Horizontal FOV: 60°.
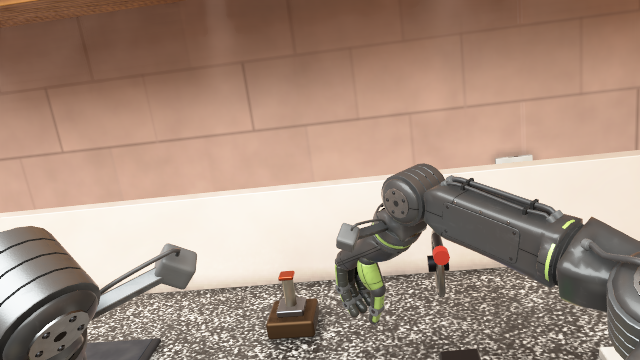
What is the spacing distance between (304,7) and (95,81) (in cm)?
64.8

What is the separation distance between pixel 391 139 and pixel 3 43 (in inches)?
45.51

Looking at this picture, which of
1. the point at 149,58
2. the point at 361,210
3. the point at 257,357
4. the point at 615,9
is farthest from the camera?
the point at 149,58

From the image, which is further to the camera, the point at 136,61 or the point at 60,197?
the point at 60,197

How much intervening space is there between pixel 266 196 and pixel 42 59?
2.933ft

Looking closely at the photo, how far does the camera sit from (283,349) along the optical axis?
99.2 cm

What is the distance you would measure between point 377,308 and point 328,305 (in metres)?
0.363

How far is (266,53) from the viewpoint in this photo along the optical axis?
5.017 feet

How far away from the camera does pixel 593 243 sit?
1.656 ft

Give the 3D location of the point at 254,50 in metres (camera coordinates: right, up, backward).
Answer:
(-0.182, 0.360, -1.530)

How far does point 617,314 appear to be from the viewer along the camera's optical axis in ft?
1.501

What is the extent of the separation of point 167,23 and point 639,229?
127.0 cm

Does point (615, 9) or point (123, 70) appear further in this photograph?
point (123, 70)

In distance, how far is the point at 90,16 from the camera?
5.078 feet

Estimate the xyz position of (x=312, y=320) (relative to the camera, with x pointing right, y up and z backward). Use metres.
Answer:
(-0.014, -0.258, -1.011)

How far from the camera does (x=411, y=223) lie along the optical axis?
0.666 metres

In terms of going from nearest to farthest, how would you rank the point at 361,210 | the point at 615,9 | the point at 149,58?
the point at 361,210
the point at 615,9
the point at 149,58

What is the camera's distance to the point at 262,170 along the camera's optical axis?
163.2 centimetres

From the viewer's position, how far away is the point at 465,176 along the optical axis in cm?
112.6

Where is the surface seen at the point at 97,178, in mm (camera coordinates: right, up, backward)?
(-684, 5, -1693)

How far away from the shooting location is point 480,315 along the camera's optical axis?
1012 mm

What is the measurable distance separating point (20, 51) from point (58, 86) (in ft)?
0.467

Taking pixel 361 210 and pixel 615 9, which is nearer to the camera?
pixel 361 210
